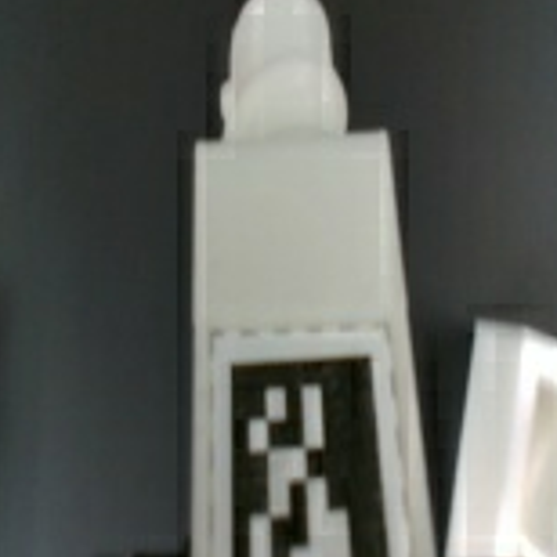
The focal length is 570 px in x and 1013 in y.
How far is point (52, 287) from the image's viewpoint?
0.19 metres

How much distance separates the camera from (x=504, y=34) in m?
0.20

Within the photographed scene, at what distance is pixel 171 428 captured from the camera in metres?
0.19

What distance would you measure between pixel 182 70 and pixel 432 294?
95 mm

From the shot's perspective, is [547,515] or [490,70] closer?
[547,515]

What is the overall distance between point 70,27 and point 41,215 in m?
0.04

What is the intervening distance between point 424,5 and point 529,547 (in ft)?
0.34

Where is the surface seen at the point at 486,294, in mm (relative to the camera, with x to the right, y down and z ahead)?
(72, 3, 199)

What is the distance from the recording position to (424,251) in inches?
7.77

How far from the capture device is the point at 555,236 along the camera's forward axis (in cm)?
20.2

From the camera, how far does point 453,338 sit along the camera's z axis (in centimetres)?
19.8

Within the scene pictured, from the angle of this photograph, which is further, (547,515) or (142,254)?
(142,254)

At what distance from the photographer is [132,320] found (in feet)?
0.62

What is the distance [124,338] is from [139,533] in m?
0.04

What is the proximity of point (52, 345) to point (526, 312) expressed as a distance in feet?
0.53

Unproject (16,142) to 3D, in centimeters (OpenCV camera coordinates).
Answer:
(-8.5, -2.5, 18.5)

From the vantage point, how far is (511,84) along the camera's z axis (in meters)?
0.20

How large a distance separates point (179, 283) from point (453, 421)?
9.8cm

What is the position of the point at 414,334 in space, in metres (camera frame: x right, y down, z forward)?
(0.047, 0.011, 0.197)

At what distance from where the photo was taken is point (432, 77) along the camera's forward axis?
198mm
